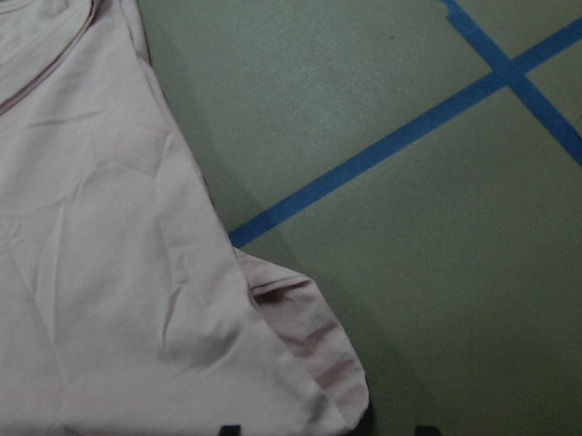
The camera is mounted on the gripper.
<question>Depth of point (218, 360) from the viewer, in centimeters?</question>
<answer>18.9 cm</answer>
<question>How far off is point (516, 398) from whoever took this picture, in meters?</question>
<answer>0.166 m</answer>
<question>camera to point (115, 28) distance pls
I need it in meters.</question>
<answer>0.253 m</answer>
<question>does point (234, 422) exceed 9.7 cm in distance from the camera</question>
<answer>Yes</answer>
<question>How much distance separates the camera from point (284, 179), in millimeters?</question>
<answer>211 mm</answer>
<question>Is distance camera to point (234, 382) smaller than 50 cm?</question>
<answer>Yes</answer>
